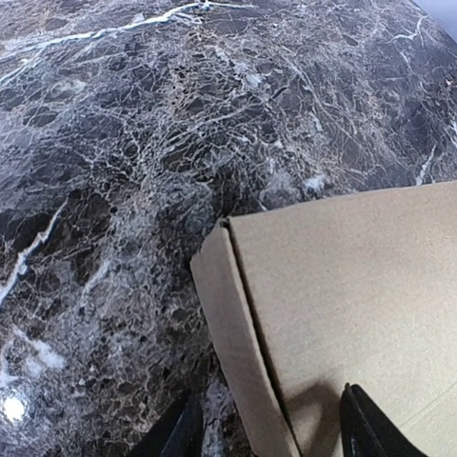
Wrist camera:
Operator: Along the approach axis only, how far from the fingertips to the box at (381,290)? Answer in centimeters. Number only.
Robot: 3.2
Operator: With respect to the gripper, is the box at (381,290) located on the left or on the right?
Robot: right
